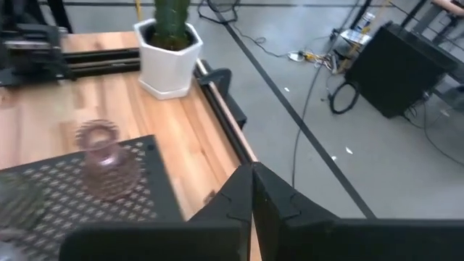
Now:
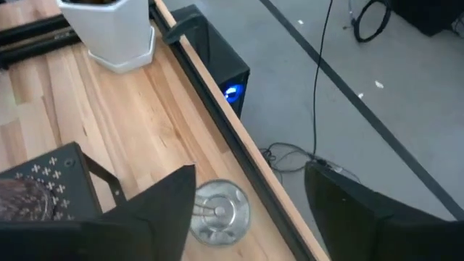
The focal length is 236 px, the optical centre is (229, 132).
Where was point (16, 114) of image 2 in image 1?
[73, 116]
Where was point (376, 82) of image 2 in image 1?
[346, 148]
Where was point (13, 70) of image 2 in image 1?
[77, 83]
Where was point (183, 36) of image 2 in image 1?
[211, 81]
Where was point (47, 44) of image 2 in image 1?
[105, 69]
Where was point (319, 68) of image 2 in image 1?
[300, 130]
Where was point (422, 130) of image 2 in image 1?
[384, 195]
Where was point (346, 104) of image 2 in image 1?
[322, 164]
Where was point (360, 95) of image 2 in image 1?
[333, 157]
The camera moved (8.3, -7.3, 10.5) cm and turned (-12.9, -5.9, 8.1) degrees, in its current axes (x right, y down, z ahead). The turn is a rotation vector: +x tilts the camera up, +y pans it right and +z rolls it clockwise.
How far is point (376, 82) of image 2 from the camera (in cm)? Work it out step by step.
Match in image 1: (346, 148)
Lens distortion: small
With the camera's turn undone = (346, 148) rotated by (12.9, 5.9, -8.1) degrees = (378, 74)
Shift in y = 74 − 82 = -8 px, too small to triangulate
Depth by eye ≈ 156.2 cm
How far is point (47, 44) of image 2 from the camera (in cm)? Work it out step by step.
Match in image 1: (105, 69)
Lens distortion: small
With the camera's turn undone = (105, 69) rotated by (12.9, 5.9, -8.1) degrees = (115, 30)
Shift in x = 115 − 47 = 68 px
Pixels from centre = 115 − 229 = -114 px
Depth = (focal length × move right − pixels from centre × move ahead) / shift = (236 × 8.3 − (-114) × 10.5) / 68 = (1958.8 − (-1197)) / 68 = 3155.8 / 68 = 46.4 cm
